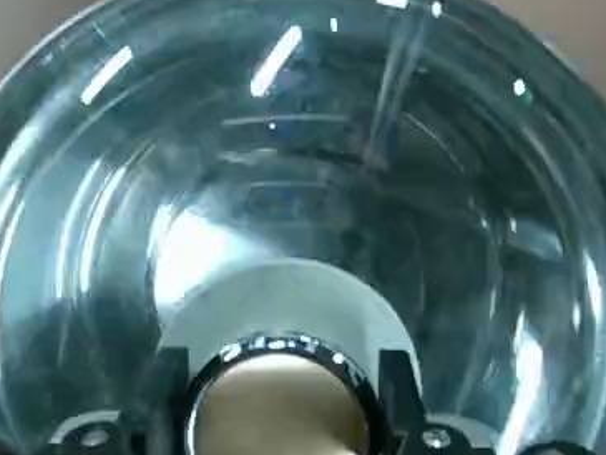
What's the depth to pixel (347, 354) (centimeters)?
Roughly 13.0 centimeters from the viewpoint.
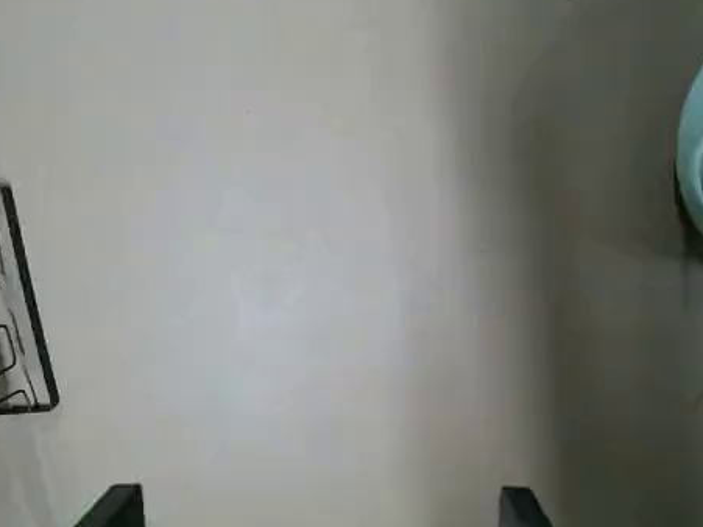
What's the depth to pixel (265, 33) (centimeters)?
Roughly 53.9 centimeters from the viewpoint.
